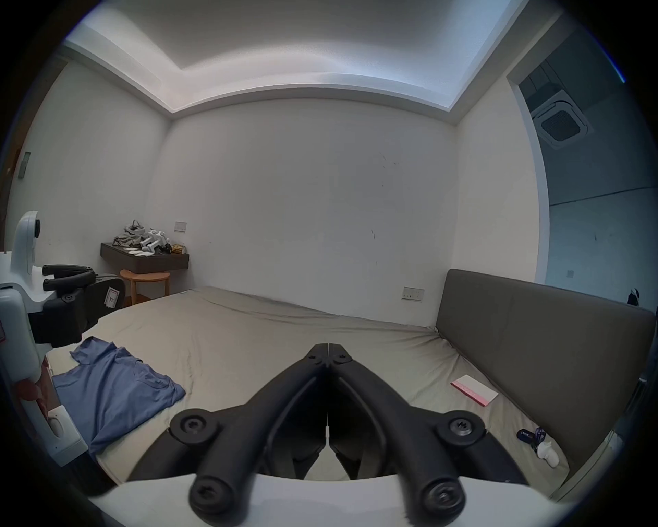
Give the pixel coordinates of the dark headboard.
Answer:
(535, 338)

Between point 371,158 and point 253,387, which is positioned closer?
point 253,387

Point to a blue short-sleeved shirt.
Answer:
(118, 387)

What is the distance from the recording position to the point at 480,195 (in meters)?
1.032

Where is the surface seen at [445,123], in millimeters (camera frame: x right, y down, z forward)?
(1092, -1326, 1300)

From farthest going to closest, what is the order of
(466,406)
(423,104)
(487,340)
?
(423,104), (487,340), (466,406)

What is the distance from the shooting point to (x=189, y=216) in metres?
1.536

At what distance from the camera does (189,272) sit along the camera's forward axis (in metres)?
1.570

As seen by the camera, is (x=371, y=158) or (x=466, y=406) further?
(x=371, y=158)

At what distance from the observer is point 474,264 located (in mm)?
1067

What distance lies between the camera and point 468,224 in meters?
1.186

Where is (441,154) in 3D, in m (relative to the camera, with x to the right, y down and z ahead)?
(0.969, -0.941, 1.330)

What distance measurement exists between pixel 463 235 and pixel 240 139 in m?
2.092

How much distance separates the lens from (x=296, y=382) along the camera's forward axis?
7.4 centimetres

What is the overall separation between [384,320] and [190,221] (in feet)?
6.450

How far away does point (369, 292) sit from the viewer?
144.4 centimetres

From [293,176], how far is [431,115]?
140.4cm

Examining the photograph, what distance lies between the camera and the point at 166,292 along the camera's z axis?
1239 mm

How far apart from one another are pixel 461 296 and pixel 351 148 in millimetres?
1376
